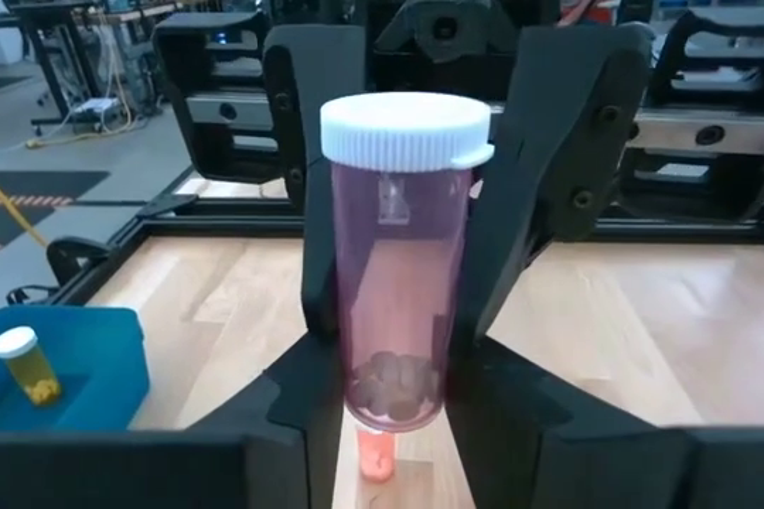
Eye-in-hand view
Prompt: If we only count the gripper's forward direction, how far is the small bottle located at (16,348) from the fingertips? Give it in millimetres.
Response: I'd say 183 mm.

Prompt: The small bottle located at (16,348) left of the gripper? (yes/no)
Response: Yes

